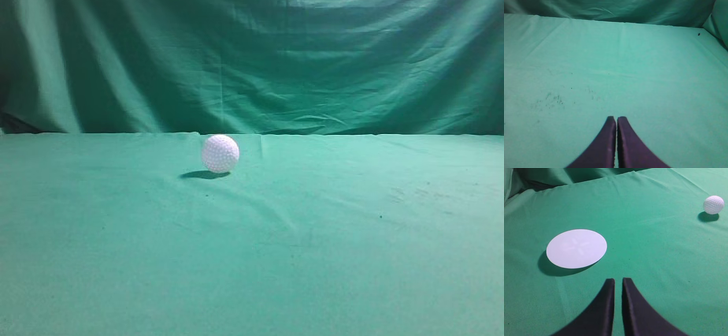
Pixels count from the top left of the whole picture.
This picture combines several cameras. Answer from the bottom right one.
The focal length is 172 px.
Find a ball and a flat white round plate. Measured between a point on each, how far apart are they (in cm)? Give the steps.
Ball: pixel (713, 204), depth: about 36.1 cm
Flat white round plate: pixel (576, 247), depth: about 34.2 cm
Gap in the image plane: about 29.6 cm
Depth gap = 36.1 - 34.2 = 1.9 cm
Total distance = sqrt(gap in the image plane^2 + depth gap^2) = sqrt(29.6^2 + 1.9^2) = 29.7 cm
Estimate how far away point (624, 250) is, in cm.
33.1
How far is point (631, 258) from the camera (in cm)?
31.2
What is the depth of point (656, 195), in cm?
49.3
